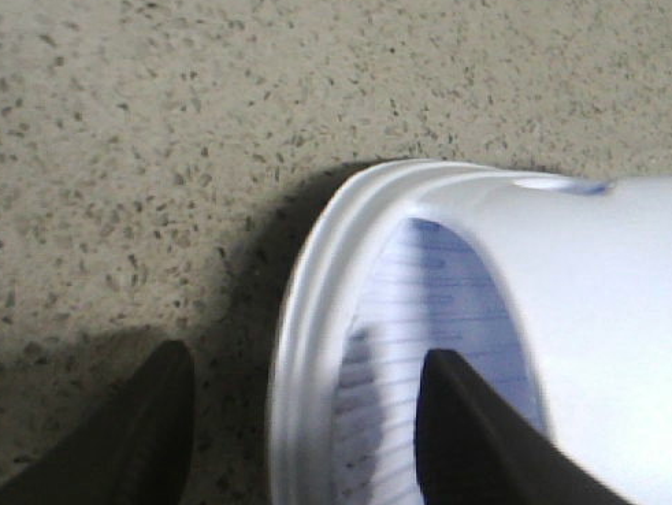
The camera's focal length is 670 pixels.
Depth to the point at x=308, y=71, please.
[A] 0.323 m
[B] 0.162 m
B
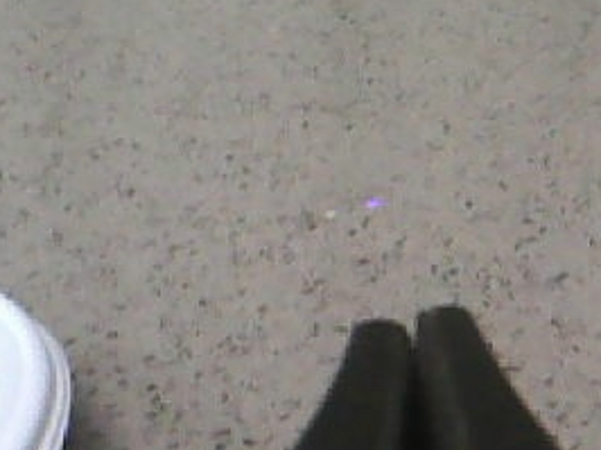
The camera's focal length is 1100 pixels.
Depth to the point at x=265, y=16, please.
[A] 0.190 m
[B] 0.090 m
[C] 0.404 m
C
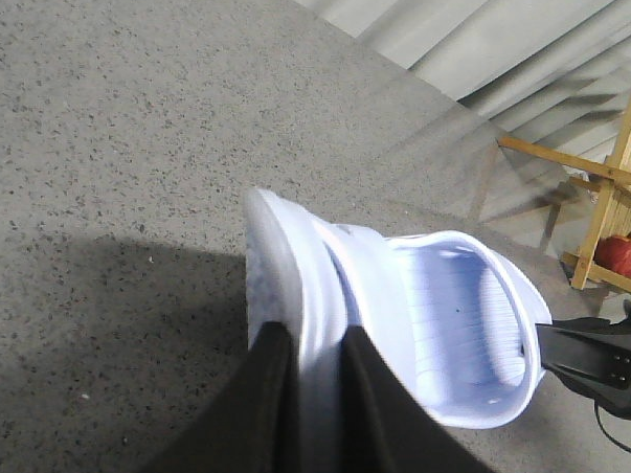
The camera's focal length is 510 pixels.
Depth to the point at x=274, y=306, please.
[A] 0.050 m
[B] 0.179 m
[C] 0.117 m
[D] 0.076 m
C
